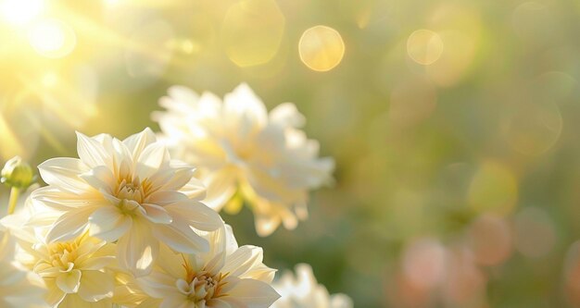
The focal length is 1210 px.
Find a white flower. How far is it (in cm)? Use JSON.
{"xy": [126, 199], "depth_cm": 65.4}
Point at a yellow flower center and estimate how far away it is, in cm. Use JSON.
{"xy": [132, 190], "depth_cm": 66.6}
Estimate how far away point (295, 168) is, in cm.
97.3
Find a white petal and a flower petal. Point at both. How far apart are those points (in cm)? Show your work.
White petal: at (65, 198), depth ≈ 64.8 cm
Flower petal: at (181, 238), depth ≈ 64.1 cm
Difference across the image ≈ 6.6 cm
Depth difference = 64.8 - 64.1 = 0.7 cm
Distance = √(difference across the image² + depth difference²) = √(6.6² + 0.7²) = 6.6 cm
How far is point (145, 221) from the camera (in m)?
0.65
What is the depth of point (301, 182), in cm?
96.3
